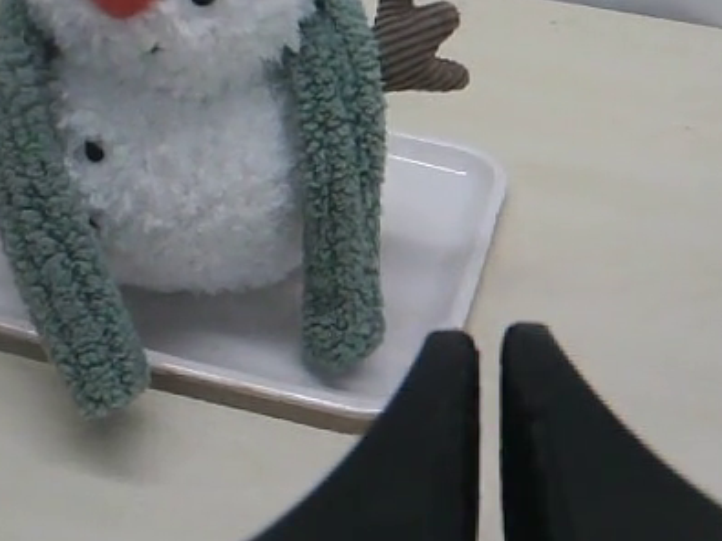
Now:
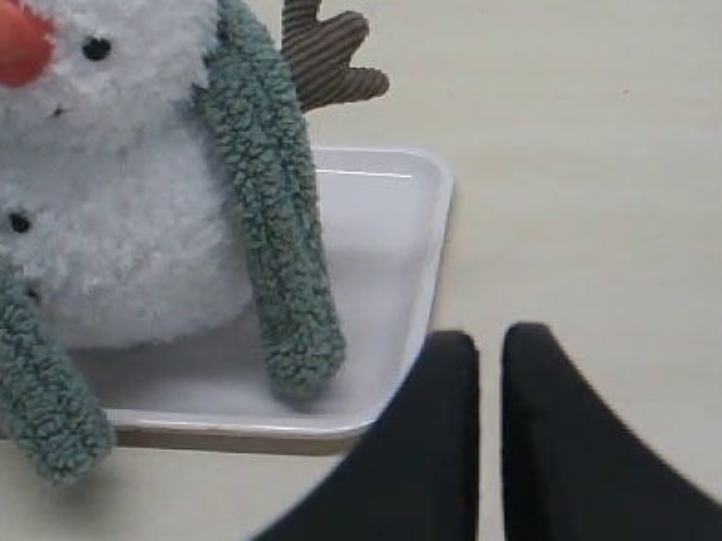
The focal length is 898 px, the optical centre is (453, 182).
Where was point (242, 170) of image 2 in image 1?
[316, 140]
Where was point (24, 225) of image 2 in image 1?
[98, 155]
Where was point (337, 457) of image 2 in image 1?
[352, 439]
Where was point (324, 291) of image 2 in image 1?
[373, 272]
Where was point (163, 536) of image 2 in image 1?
[181, 484]
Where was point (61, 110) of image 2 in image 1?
[158, 48]
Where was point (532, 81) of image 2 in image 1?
[595, 101]
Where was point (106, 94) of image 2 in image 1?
[204, 40]
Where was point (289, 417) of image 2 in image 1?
[317, 389]
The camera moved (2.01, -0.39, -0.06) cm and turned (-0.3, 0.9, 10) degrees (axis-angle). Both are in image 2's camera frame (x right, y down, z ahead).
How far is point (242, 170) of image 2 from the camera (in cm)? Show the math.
Same point in image 1: (316, 140)
Lens distortion: small
Corrected for the turn = (316, 140) rotated by (0.3, -0.9, -10) degrees = (296, 161)
Parallax in x = 296 - 242 = 54 px
Pixels from centre = 296 - 453 = -157 px
Depth = (focal length · move right - pixels from centre · move ahead) / parallax = (898 · 2.01 - (-157) · (-0.06)) / 54 = (1804.98 - 9.42) / 54 = 1795.56 / 54 = 33.3 cm
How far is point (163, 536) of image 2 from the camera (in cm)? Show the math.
Same point in image 1: (181, 484)
Lens distortion: small
Corrected for the turn = (181, 484) rotated by (0.3, -0.9, -10) degrees = (223, 524)
Parallax in x = 223 - 163 = 60 px
Pixels from centre = 223 - 453 = -230 px
Depth = (focal length · move right - pixels from centre · move ahead) / parallax = (898 · 2.01 - (-230) · (-0.06)) / 60 = (1804.98 - 13.8) / 60 = 1791.18 / 60 = 29.9 cm
